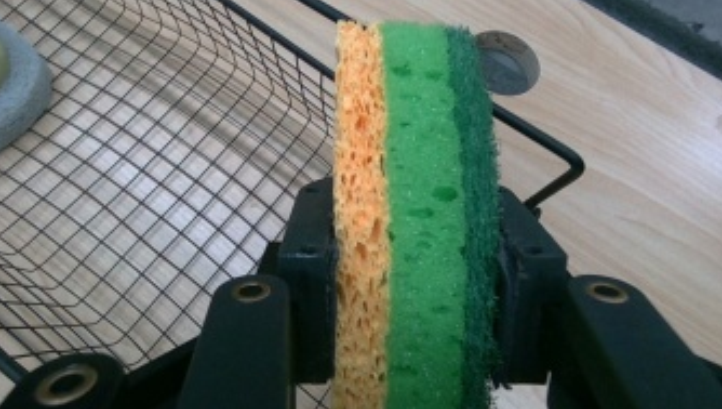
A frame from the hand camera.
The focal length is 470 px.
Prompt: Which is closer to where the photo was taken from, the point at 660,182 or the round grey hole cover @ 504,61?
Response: The point at 660,182, it seems.

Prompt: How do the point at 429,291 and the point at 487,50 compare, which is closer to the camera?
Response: It looks like the point at 429,291 is nearer.

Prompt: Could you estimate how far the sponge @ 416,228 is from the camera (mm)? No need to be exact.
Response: Depth: 74 millimeters.

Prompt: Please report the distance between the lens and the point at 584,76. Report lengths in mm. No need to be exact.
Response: 294 millimeters, roughly.

